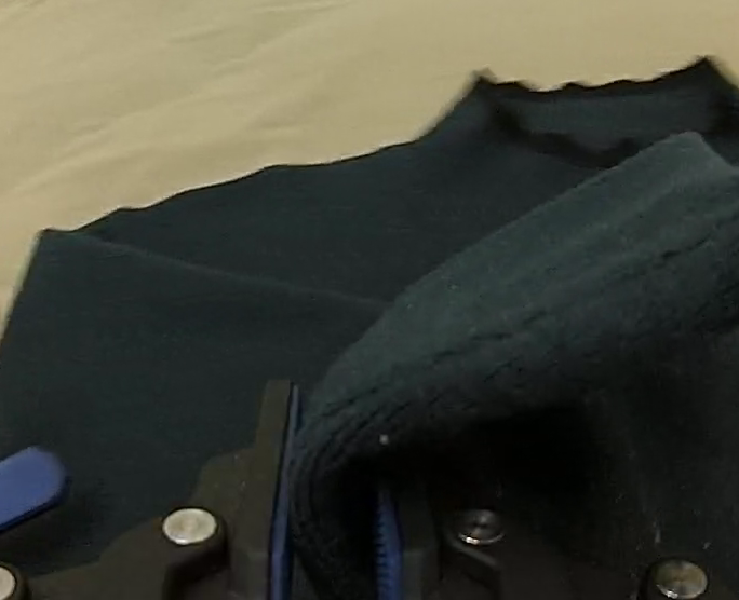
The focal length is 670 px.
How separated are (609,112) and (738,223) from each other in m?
0.162

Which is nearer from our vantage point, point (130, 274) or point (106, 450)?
point (106, 450)

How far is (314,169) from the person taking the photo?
0.793 feet

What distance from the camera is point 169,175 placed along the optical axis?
0.288m

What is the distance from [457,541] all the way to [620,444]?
0.252 ft

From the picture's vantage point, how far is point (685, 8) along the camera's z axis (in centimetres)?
28.0

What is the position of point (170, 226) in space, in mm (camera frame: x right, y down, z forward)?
(-75, -27, 243)

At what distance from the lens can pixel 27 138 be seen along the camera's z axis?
35.1 centimetres

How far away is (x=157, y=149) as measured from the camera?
305 mm

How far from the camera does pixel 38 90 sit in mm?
393

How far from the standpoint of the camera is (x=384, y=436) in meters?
0.089

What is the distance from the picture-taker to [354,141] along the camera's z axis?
0.888ft

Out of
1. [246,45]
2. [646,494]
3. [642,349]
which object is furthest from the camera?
[246,45]

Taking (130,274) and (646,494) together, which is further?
(130,274)

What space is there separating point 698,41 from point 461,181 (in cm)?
14.8

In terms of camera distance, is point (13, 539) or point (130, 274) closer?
point (13, 539)

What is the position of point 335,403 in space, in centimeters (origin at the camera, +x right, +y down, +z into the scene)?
(-0.5, 1.4, 9.2)

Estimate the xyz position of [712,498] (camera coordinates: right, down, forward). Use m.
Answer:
(0.077, 0.046, 0.130)

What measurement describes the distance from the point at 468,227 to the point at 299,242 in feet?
0.183

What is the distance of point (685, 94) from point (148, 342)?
20.7cm

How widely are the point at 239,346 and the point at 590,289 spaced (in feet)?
0.411

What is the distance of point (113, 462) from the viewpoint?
17.2 cm

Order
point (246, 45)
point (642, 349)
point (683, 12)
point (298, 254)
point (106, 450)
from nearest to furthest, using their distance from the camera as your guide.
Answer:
1. point (642, 349)
2. point (106, 450)
3. point (298, 254)
4. point (683, 12)
5. point (246, 45)
